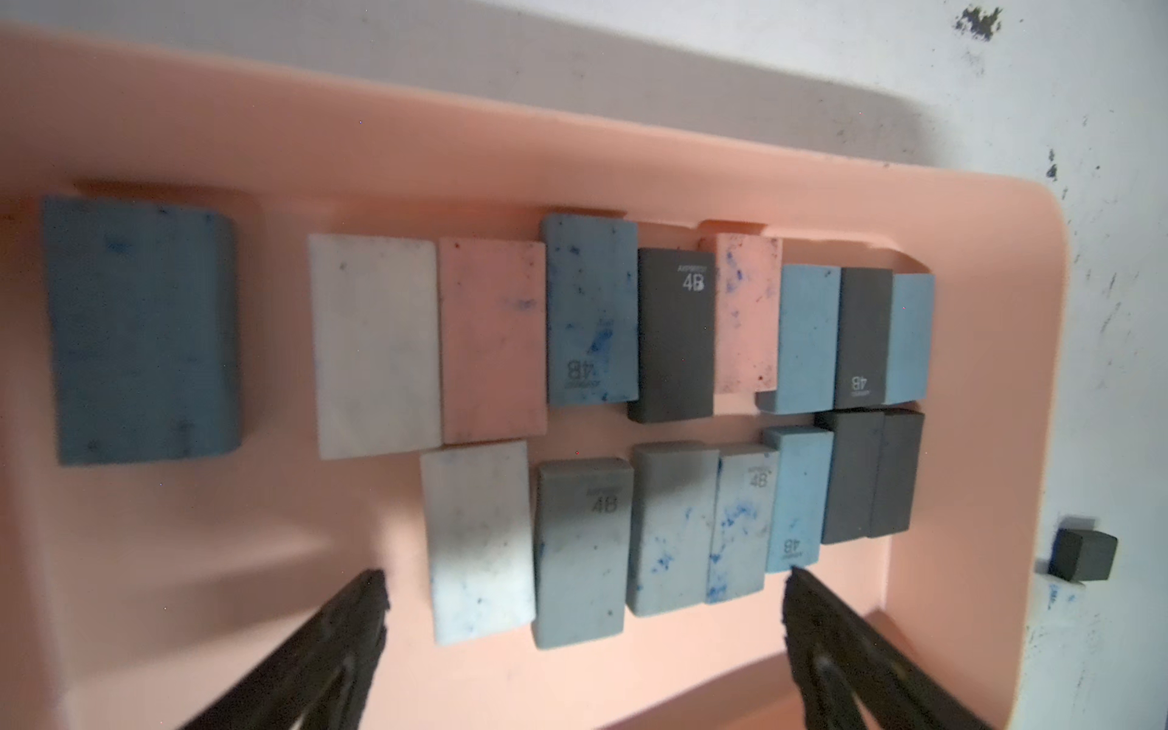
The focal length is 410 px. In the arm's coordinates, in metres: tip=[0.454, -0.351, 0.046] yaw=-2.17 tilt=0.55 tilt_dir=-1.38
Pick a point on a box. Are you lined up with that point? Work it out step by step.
Box: at (157, 569)
Going straight down, the gripper lands at: (557, 550)
Gap right in the picture ≈ -0.087 m
Gap up in the picture ≈ 0.008 m, ignoring height (the point only appears below the landing spot because of the viewpoint)
Picture right, in the arm's axes = (cos(yaw), sin(yaw)) = (cos(-2.17), sin(-2.17)) = (-0.564, -0.826)
Picture up, in the arm's axes = (-sin(yaw), cos(yaw)) = (0.826, -0.564)
Move = gap right · picture right + gap up · picture up = -0.087 · (-0.564, -0.826) + 0.008 · (0.826, -0.564) = (0.056, 0.067) m
Target = tip + move = (0.454, -0.351) + (0.056, 0.067) = (0.510, -0.284) m
Distance to move = √(0.056² + 0.067²) = 0.087 m
Lined up (within 0.02 m)? 0.087 ≥ 0.02, so no
